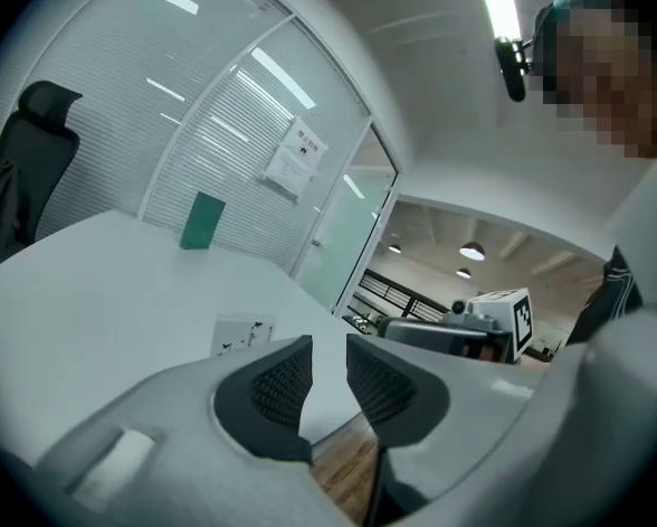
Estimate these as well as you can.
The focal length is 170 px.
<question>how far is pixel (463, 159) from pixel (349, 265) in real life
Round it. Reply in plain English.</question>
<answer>approx 7ft</answer>
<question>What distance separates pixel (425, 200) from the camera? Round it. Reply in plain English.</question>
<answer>That's 6ft.</answer>
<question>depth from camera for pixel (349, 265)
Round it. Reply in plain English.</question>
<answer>About 7ft from the camera.</answer>
